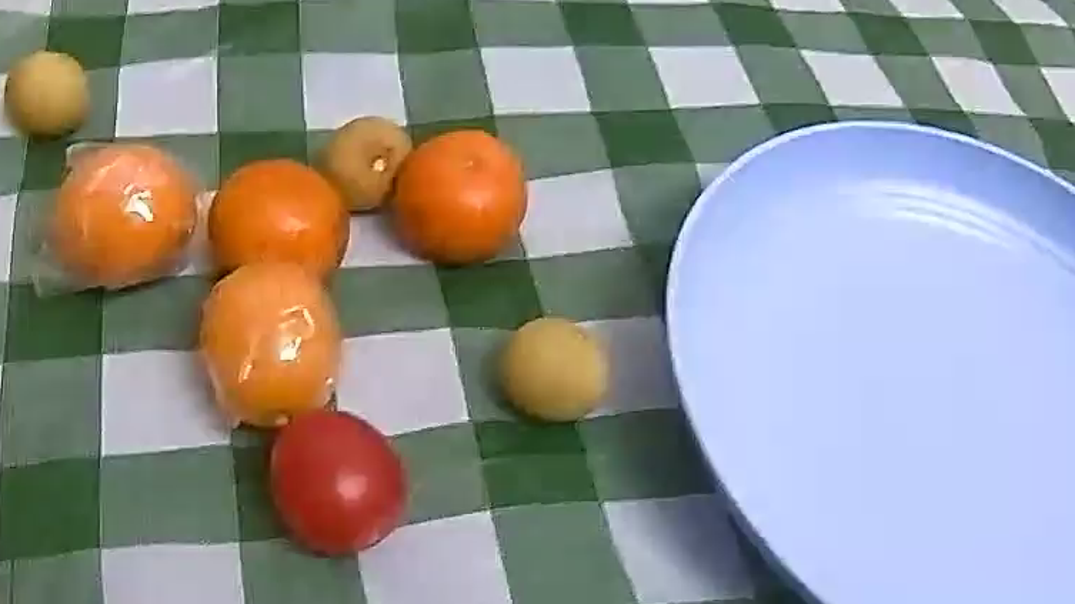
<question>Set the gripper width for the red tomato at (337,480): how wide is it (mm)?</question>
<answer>approx. 31 millimeters</answer>
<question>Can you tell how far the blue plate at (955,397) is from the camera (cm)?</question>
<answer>approx. 29.4 centimeters</answer>
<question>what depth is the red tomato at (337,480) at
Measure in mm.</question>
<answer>approx. 227 millimeters</answer>
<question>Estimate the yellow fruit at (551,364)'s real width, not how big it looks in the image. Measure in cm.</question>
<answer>approx. 2.7 centimeters</answer>
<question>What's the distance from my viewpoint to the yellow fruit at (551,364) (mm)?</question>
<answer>approx. 262 millimeters</answer>
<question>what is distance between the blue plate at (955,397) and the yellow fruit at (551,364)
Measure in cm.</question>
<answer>approx. 12.2 centimeters</answer>
